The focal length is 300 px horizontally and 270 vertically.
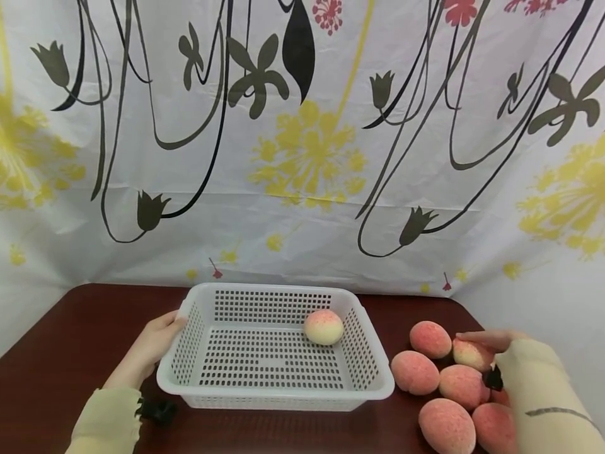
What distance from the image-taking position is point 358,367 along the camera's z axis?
1.783 ft

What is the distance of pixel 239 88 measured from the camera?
1.750 feet

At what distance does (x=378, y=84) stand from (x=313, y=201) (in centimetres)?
27.8

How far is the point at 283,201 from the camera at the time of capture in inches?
26.24

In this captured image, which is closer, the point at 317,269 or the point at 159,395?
the point at 159,395

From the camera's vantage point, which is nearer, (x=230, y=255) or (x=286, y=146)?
(x=286, y=146)

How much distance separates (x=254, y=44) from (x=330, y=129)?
21.4 cm

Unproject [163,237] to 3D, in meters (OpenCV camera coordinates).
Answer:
(-0.326, 0.028, 0.679)

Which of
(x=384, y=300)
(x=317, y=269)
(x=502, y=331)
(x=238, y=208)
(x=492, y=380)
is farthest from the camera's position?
(x=384, y=300)

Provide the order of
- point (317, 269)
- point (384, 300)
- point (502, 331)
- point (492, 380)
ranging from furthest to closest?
point (384, 300), point (317, 269), point (502, 331), point (492, 380)

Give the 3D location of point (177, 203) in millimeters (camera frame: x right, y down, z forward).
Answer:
(-262, -56, 612)

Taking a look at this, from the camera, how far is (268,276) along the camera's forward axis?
74.6cm

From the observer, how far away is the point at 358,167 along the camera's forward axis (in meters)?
0.64

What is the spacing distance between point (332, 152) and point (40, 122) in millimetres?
517

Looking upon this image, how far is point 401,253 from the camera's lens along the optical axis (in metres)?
0.76

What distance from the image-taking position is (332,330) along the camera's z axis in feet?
1.95

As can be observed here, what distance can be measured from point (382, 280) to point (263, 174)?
1.407ft

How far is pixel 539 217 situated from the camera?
0.60 meters

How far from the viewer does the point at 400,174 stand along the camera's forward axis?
0.65 metres

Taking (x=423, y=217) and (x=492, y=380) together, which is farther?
(x=423, y=217)

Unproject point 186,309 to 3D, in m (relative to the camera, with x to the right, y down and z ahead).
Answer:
(-0.216, 0.170, 0.544)

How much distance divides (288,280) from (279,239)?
0.429 feet

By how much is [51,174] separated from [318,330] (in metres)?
0.61
